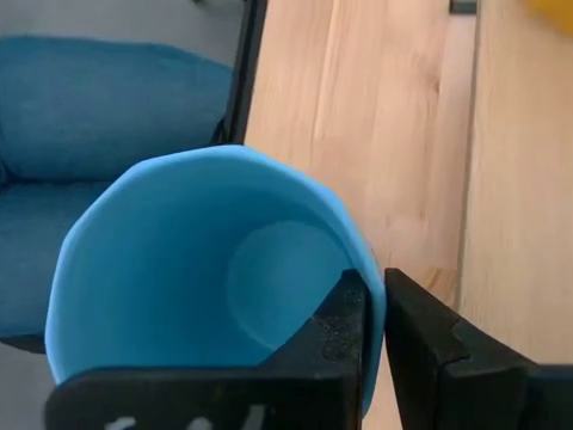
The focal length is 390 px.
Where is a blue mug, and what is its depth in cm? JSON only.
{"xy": [211, 249], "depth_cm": 14.9}
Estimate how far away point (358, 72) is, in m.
0.30
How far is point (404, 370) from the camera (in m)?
0.08
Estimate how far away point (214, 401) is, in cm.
3.5
